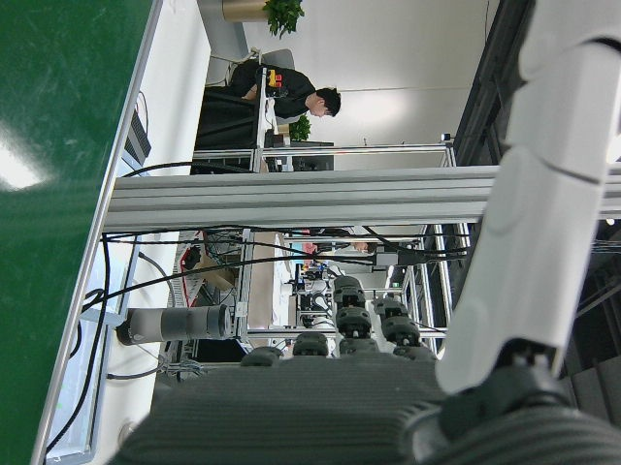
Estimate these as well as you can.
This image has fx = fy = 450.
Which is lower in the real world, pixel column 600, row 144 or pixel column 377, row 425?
pixel column 377, row 425
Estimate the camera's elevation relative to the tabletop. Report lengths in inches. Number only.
7.4
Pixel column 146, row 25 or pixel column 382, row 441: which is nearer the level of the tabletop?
pixel column 146, row 25
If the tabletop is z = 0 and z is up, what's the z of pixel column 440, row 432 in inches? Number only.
8.1
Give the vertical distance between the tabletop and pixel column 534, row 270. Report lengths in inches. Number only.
8.5
